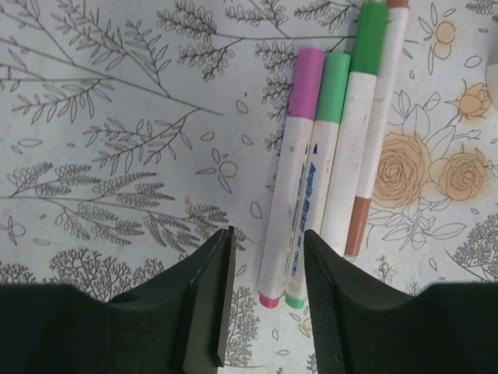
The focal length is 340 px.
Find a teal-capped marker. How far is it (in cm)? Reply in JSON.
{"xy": [338, 60], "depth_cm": 14.7}
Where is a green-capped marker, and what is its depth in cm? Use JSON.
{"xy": [373, 19], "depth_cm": 14.4}
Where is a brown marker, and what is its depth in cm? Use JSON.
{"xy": [398, 17], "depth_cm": 14.7}
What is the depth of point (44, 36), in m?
0.136
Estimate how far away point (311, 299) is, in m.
0.117
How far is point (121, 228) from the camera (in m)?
0.155
